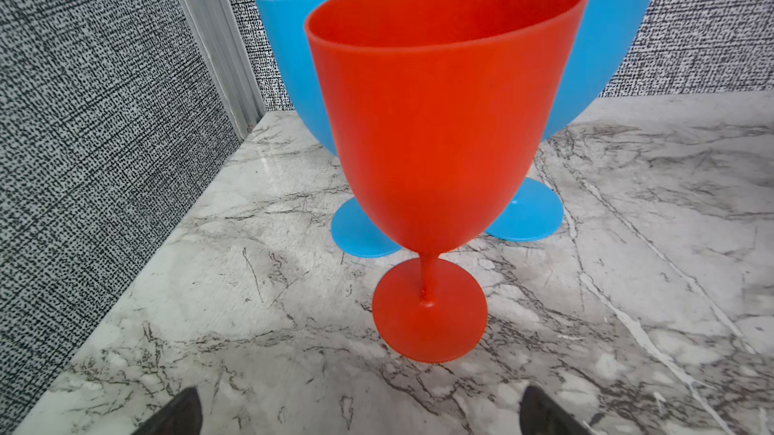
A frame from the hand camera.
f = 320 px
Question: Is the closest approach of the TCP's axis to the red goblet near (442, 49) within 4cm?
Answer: no

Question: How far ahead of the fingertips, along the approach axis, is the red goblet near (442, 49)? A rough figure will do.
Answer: 0.02m in the pointing direction.

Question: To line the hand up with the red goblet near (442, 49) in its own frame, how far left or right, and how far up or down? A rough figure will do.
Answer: You'd move 0.02m to the right and 0.09m up.

